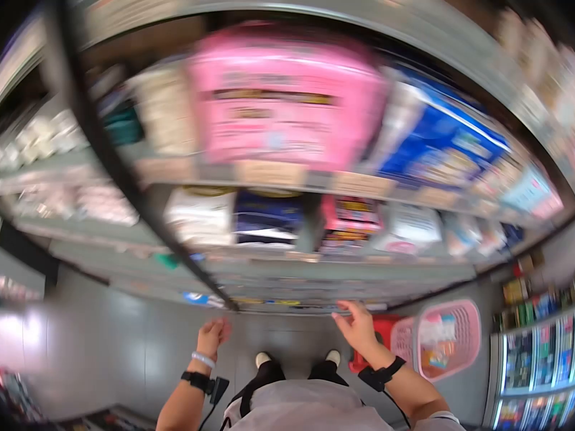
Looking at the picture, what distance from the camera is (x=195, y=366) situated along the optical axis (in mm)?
350

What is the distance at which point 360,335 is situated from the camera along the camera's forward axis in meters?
0.377

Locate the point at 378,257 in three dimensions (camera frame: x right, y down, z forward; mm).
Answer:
(163, 75, 368)

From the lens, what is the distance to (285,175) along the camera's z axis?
0.195 m

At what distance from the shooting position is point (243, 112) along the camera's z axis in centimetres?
13.7

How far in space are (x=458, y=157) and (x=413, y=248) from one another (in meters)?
0.246

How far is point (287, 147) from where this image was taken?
0.556ft

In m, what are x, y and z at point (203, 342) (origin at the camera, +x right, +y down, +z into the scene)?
(-0.187, 0.276, 0.401)

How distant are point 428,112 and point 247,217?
9.44 inches

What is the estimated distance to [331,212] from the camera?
0.961 ft

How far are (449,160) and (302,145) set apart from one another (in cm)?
12.5

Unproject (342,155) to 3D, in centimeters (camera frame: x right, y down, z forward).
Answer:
(4.5, -5.0, 17.5)

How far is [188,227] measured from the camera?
303 mm

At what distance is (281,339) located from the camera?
1.438 meters

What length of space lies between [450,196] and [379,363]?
1.132 ft

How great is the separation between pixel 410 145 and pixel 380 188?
0.060 m

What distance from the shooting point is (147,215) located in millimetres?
271
